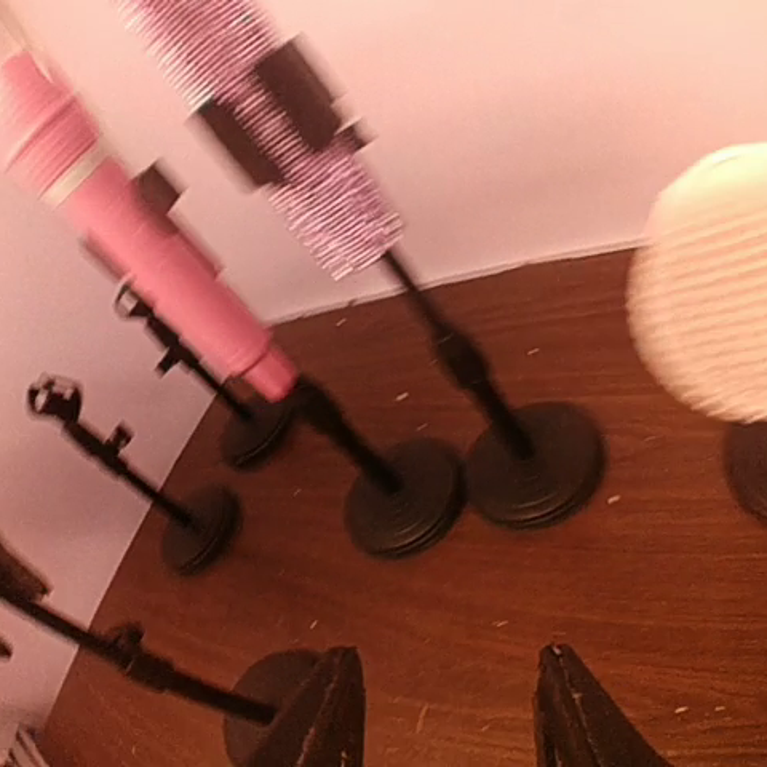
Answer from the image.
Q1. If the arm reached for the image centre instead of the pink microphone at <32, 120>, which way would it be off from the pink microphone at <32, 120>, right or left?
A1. Right.

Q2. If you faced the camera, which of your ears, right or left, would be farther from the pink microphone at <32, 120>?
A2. Left.

